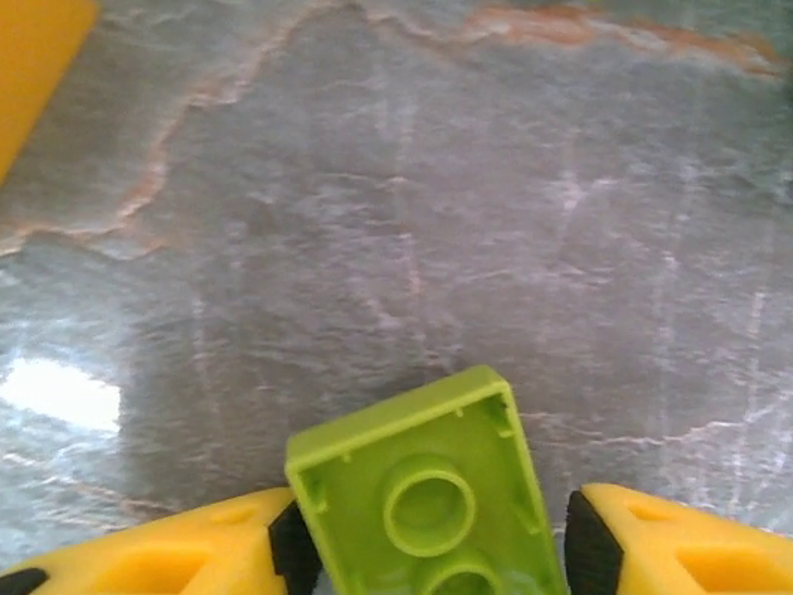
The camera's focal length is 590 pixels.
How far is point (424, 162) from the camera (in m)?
0.09
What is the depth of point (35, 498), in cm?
8.3
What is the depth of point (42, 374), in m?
0.08
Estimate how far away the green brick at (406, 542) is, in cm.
8.3
